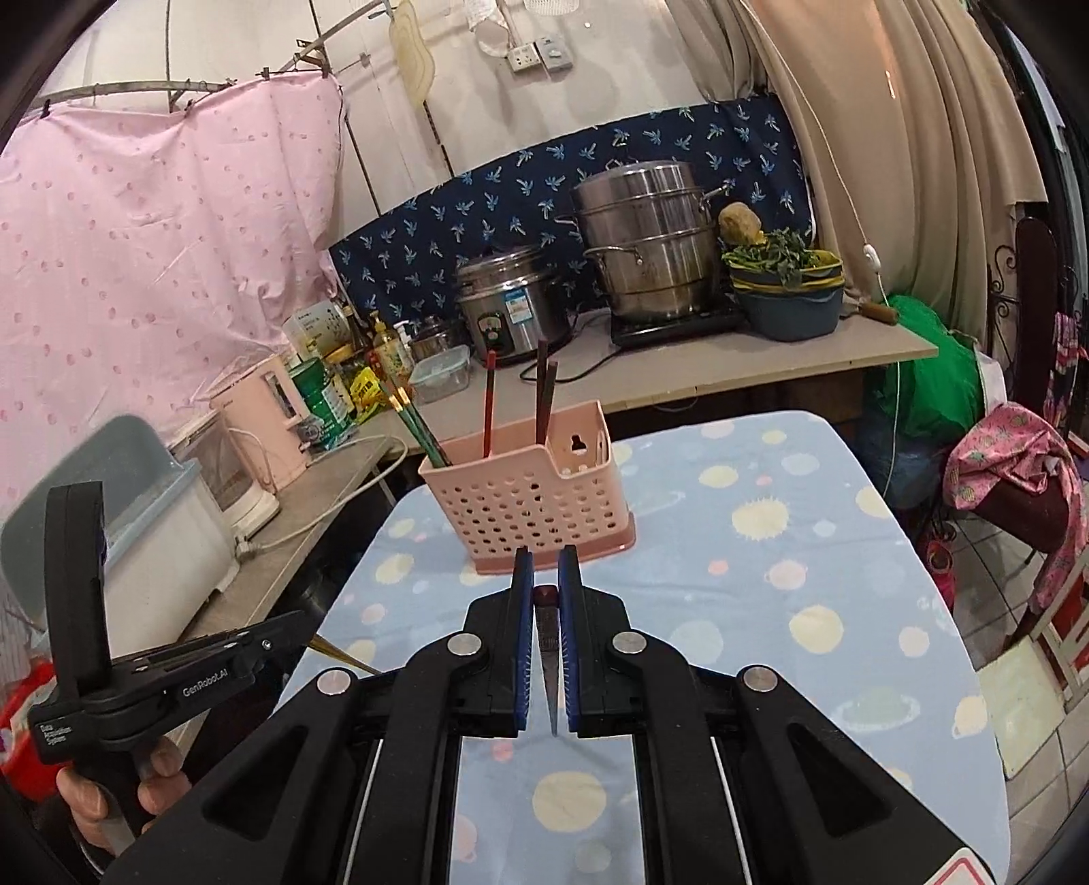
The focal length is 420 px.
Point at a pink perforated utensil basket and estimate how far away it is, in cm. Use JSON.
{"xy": [550, 495], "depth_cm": 39.9}
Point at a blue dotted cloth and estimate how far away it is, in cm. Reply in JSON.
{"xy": [769, 554], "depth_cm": 35.0}
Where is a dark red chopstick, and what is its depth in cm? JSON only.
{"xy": [489, 391], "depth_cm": 41.7}
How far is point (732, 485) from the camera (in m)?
0.453
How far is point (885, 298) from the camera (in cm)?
66.3
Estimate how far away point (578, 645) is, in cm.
7.7
